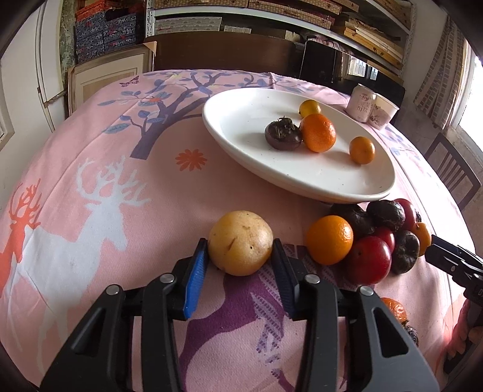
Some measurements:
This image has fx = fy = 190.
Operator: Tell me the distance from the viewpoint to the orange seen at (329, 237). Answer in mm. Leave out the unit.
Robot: 111
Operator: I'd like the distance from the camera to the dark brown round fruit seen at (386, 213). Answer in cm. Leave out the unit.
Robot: 11.9
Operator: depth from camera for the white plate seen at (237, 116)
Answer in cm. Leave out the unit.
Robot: 23.5
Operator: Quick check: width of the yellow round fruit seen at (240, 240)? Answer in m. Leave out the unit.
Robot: 0.038
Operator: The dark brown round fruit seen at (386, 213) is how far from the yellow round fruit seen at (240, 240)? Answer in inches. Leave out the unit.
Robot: 4.9
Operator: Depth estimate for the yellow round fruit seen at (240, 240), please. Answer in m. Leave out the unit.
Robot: 0.103
